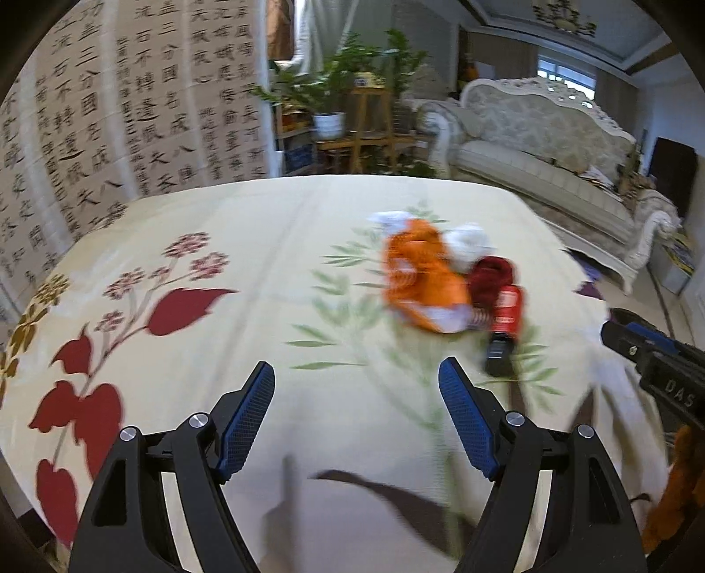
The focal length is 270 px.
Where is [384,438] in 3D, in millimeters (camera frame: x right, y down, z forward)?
(14, 73, 125)

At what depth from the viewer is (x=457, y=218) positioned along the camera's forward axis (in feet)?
0.96

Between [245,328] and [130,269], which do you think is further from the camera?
[130,269]

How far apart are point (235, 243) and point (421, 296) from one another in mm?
194

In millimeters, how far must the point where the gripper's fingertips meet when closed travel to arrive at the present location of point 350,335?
45

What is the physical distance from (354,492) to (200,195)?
44.9 centimetres

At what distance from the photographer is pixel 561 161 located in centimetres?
138.0

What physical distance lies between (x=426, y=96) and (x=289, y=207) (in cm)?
356.2

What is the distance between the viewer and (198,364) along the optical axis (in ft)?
0.50

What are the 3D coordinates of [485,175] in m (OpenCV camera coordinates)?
(0.780, -0.734, 1.384)

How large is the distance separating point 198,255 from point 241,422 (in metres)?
0.22

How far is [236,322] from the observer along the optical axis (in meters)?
0.18

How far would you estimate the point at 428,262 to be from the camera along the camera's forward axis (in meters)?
0.17

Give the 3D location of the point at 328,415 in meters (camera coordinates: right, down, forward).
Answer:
(-0.015, 0.063, 0.134)

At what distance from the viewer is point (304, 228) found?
0.896ft

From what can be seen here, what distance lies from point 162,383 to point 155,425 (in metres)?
0.03

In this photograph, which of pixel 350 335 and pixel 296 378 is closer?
pixel 296 378

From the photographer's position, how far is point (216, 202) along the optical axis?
0.34 m

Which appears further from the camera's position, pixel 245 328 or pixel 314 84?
pixel 314 84

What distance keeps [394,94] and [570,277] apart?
4.485 feet

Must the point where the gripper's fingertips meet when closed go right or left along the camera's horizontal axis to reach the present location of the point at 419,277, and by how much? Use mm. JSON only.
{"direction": "right", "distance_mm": 38}

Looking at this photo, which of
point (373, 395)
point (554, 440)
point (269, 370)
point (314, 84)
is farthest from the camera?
point (314, 84)

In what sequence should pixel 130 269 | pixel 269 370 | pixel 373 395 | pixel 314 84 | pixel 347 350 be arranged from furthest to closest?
pixel 314 84, pixel 130 269, pixel 347 350, pixel 373 395, pixel 269 370

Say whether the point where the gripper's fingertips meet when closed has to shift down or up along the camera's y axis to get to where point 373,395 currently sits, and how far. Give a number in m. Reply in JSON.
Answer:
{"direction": "down", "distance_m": 0.020}

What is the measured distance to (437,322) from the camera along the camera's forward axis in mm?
164

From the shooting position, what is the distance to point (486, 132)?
1.67 m

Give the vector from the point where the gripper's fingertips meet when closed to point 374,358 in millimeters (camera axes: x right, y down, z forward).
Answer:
(11, 3, 31)
